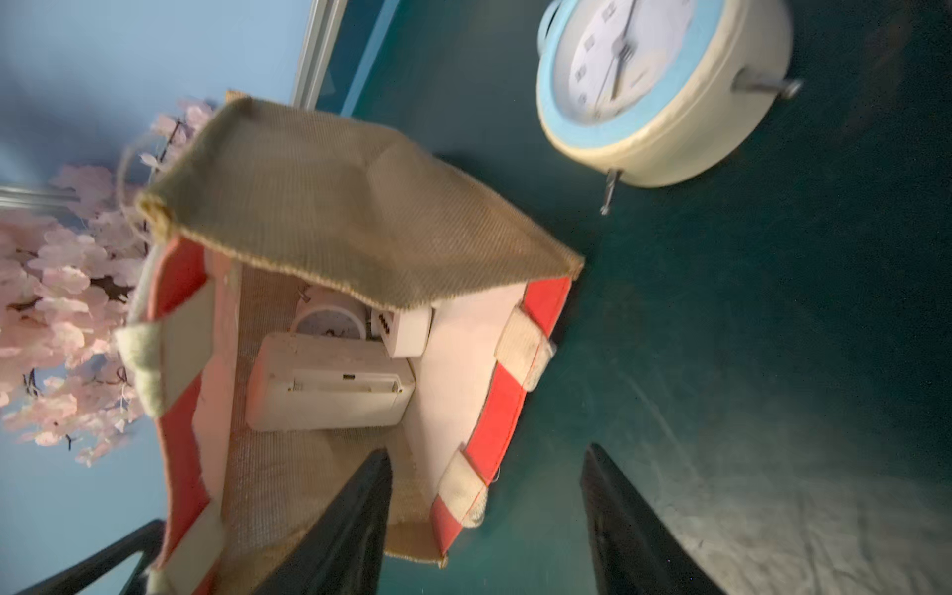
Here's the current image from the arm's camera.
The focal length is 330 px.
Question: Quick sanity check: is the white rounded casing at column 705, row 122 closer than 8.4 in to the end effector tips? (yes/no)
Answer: yes

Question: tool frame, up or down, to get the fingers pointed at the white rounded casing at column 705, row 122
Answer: up

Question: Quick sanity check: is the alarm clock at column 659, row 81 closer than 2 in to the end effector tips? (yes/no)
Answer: no

